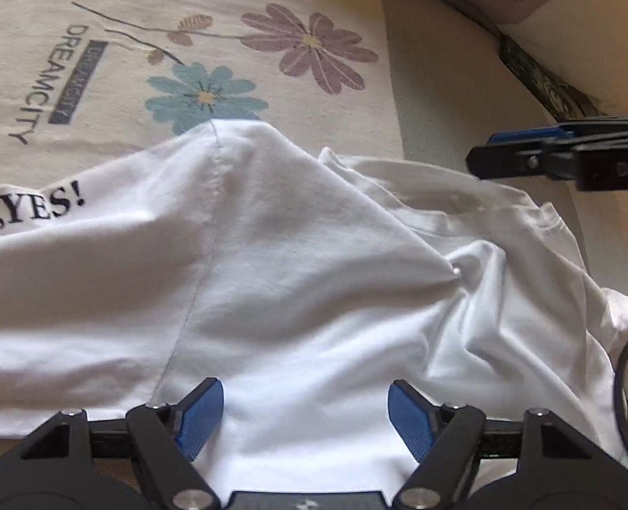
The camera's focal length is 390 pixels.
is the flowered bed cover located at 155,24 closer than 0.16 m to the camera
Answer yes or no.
No
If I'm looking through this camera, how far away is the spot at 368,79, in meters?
0.28 m.
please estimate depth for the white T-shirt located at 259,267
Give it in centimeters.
That's 18 cm.
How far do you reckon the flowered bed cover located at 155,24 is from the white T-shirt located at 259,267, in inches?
Somewhere around 8 in.
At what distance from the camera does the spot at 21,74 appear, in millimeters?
About 172 mm from the camera.
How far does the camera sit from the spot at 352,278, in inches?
Close to 7 in.
